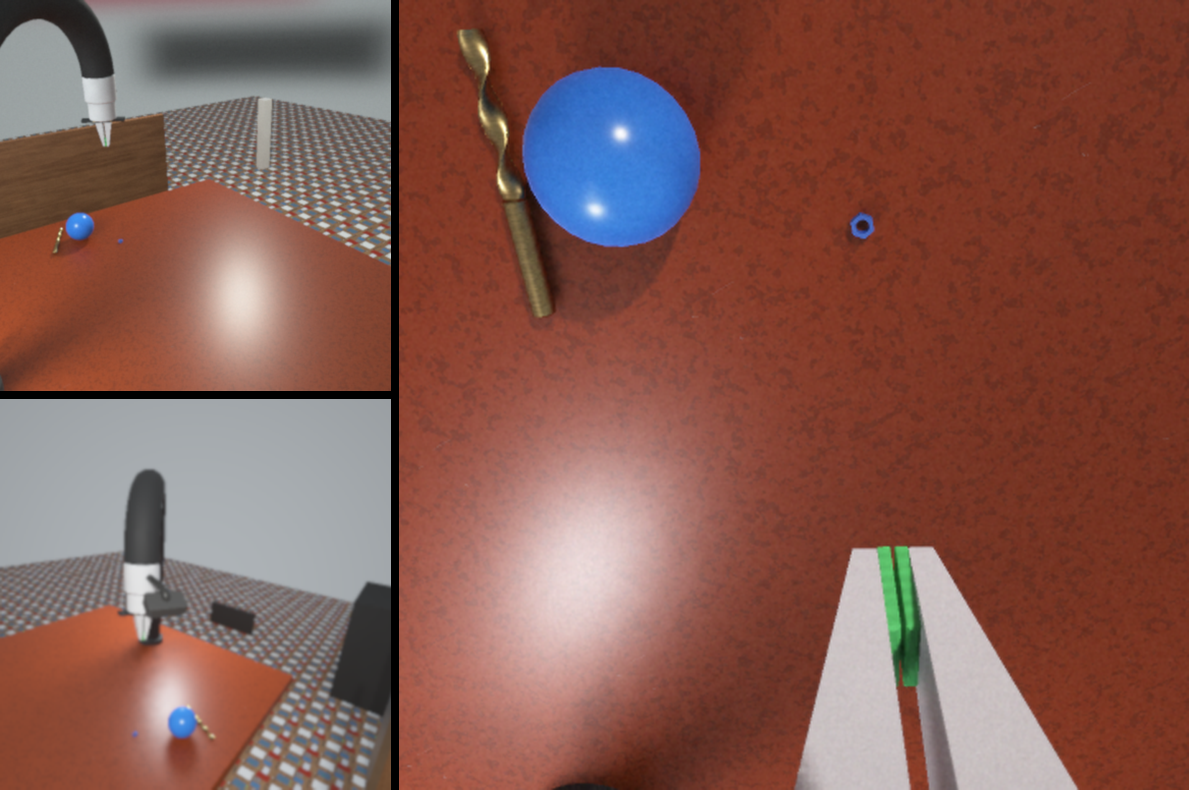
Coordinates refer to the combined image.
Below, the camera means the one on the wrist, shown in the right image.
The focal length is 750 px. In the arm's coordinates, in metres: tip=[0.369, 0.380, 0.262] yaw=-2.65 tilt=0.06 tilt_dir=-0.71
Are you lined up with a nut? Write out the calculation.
Nut: at (862, 218)
Spot straight below the gripper: (849, 210)
Offset right in the picture: about 0.005 m
Offset up in the picture: about -0.003 m
Picture right, in the arm's axes = (cos(yaw), sin(yaw)) = (cos(-2.65), sin(-2.65)) = (-0.882, -0.472)
Picture up, in the arm's axes = (-sin(yaw), cos(yaw)) = (0.472, -0.882)
Move = offset right * picture right + offset up * picture up = 0.005 * (-0.882, -0.472) + (-0.003) * (0.472, -0.882) = (-0.006, 0.000) m
Goal = tip + move = (0.369, 0.380) + (-0.006, 0.000) = (0.363, 0.380) m
Length of the move = sqrt((-0.006)^2 + 0.000^2) = 0.006 m
Lined up (within 0.02 m)? 0.006 < 0.02, so yes
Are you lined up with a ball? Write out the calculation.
Ball: at (612, 157)
Spot straight below the gripper: (849, 210)
Offset right in the picture: about -0.085 m
Offset up in the picture: about 0.035 m
Picture right, in the arm's axes = (cos(yaw), sin(yaw)) = (cos(-2.65), sin(-2.65)) = (-0.882, -0.472)
Picture up, in the arm's axes = (-sin(yaw), cos(yaw)) = (0.472, -0.882)
Move = offset right * picture right + offset up * picture up = -0.085 * (-0.882, -0.472) + 0.035 * (0.472, -0.882) = (0.091, 0.009) m
Goal = tip + move = (0.369, 0.380) + (0.091, 0.009) = (0.460, 0.389) m
Length of the move = sqrt(0.091^2 + 0.009^2) = 0.091 m
Lined up (within 0.02 m)? 0.091 >= 0.02, so no
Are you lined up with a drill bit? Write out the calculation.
Drill bit: at (508, 176)
Spot straight below the gripper: (849, 210)
Offset right in the picture: about -0.147 m
Offset up in the picture: about 0.020 m
Picture right, in the arm's axes = (cos(yaw), sin(yaw)) = (cos(-2.65), sin(-2.65)) = (-0.882, -0.472)
Picture up, in the arm's axes = (-sin(yaw), cos(yaw)) = (0.472, -0.882)
Move = offset right * picture right + offset up * picture up = -0.147 * (-0.882, -0.472) + 0.020 * (0.472, -0.882) = (0.139, 0.052) m
Goal = tip + move = (0.369, 0.380) + (0.139, 0.052) = (0.508, 0.432) m
Length of the move = sqrt(0.139^2 + 0.052^2) = 0.148 m
Lined up (within 0.02 m)? 0.148 >= 0.02, so no
